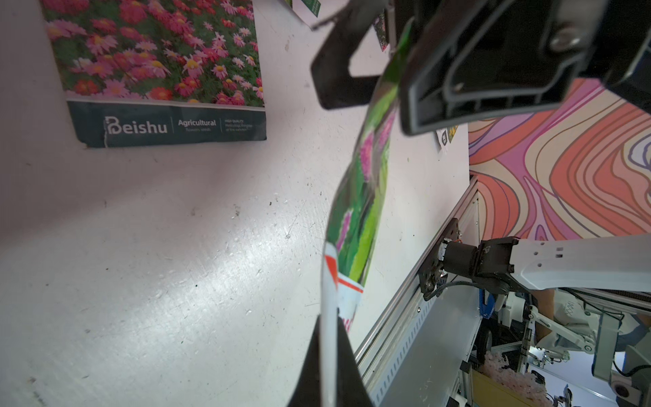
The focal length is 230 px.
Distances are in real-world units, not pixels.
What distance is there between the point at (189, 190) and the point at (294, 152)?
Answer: Around 3.6 in.
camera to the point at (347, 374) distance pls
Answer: Roughly 2.5 in.
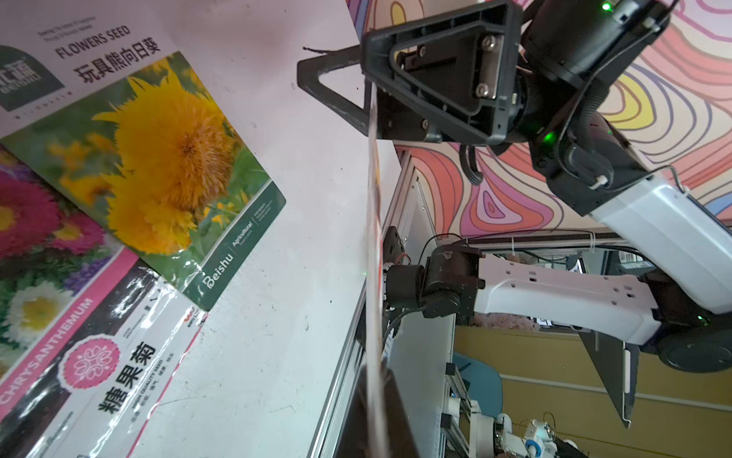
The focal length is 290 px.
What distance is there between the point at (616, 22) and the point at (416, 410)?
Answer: Around 24.1 in.
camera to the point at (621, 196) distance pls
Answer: Roughly 9.9 in.
